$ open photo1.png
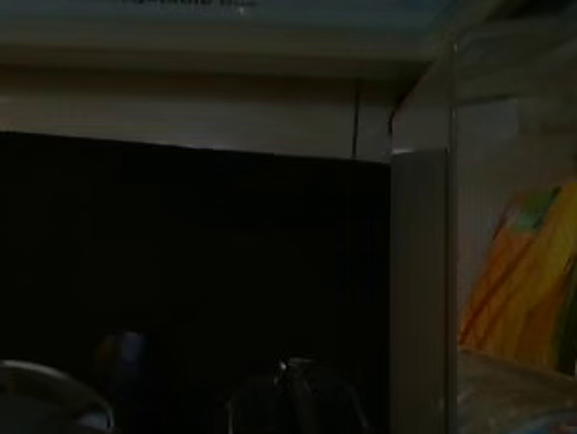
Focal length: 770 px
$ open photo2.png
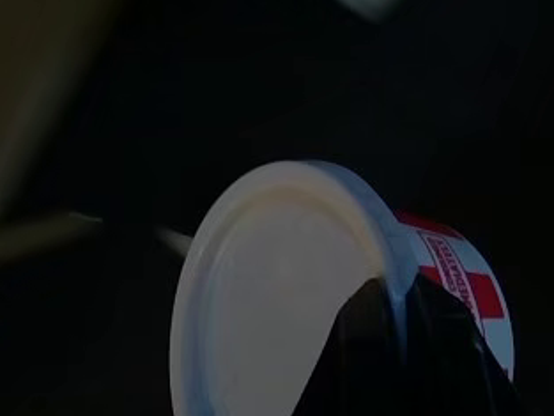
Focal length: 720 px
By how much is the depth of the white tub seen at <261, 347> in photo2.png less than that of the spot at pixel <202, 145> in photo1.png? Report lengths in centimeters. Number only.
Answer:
56.2
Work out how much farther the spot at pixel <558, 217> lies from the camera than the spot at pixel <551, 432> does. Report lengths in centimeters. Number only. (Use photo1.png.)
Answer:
5.4
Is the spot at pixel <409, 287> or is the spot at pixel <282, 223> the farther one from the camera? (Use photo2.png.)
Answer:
spot at pixel <282, 223>
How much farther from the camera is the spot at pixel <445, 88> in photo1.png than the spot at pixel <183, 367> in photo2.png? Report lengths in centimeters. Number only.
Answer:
13.2
